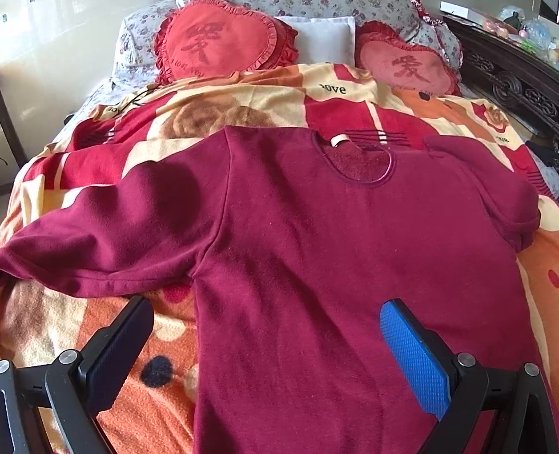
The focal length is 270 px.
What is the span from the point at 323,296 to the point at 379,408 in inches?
4.35

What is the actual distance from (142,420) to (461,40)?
1.660 metres

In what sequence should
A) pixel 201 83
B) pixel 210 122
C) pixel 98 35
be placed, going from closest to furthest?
pixel 210 122
pixel 201 83
pixel 98 35

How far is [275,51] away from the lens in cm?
59.5

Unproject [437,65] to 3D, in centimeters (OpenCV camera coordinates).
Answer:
(56.3, -56.2, 71.8)

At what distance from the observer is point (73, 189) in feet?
0.964

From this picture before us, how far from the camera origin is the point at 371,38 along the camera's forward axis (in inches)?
29.35

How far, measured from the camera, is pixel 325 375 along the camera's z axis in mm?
187

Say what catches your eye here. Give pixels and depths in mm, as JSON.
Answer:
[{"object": "maroon long-sleeved shirt", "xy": [315, 248], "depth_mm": 261}]

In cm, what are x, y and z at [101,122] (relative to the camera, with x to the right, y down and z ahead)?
(-35.1, -20.8, 43.0)

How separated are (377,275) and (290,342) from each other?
0.340 ft

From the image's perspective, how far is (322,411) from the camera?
168 millimetres

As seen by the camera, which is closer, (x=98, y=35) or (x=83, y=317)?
(x=83, y=317)

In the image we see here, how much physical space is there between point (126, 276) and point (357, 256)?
0.219m

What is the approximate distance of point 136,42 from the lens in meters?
0.657

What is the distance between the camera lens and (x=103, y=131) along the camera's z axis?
420mm

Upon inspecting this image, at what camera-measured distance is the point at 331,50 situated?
67.6cm

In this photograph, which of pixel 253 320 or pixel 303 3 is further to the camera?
pixel 303 3
